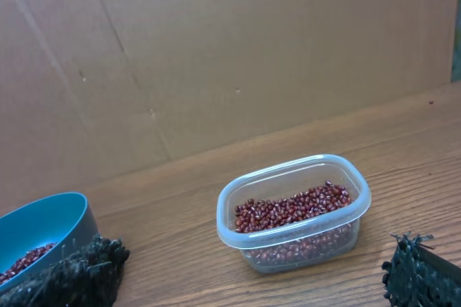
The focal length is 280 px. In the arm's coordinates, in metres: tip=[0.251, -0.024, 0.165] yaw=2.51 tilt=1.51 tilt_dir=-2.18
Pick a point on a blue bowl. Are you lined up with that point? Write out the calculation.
Blue bowl: at (54, 220)
Spot straight below the gripper: below the picture
Offset right in the picture ≈ -0.323 m
Offset up in the picture ≈ 0.217 m
Picture right, in the arm's axes = (cos(yaw), sin(yaw)) = (cos(2.51), sin(2.51)) = (-0.807, 0.590)
Picture up, in the arm's axes = (-sin(yaw), cos(yaw)) = (-0.590, -0.807)
Move = offset right * picture right + offset up * picture up = -0.323 * (-0.807, 0.590) + 0.217 * (-0.590, -0.807) = (0.133, -0.366) m
Goal = tip + move = (0.251, -0.024) + (0.133, -0.366) = (0.384, -0.390) m
Distance to move = sqrt(0.133^2 + (-0.366)^2) = 0.389 m
Lined up (within 0.02 m)? 0.389 >= 0.02, so no
